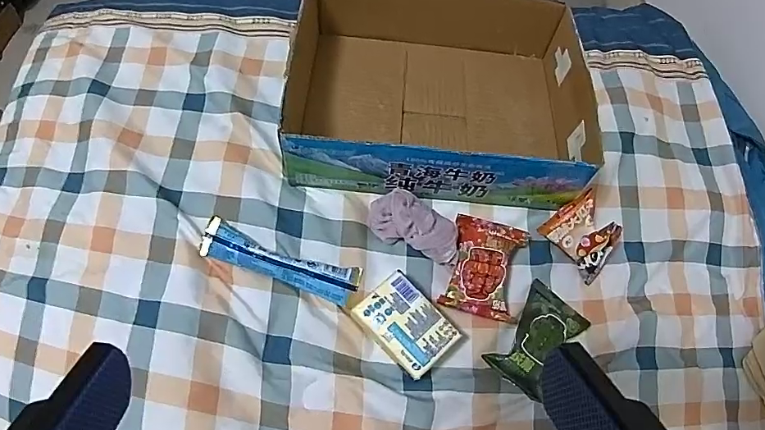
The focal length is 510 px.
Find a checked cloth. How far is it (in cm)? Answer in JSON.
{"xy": [267, 420], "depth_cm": 45.3}
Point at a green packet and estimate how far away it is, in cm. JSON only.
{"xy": [549, 320], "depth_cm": 50.0}
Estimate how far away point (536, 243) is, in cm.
54.9
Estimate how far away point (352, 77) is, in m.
0.644
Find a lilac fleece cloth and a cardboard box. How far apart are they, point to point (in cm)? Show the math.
Lilac fleece cloth: at (399, 216), depth ≈ 55.0 cm
Cardboard box: at (421, 86), depth ≈ 64.0 cm
Gap in the image plane ≈ 16.8 cm
Depth gap = 64.0 − 55.0 = 9.0 cm
Distance = √(gap in the image plane² + depth gap²) = √(16.8² + 9.0²) = 19.1 cm
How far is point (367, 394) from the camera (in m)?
0.471
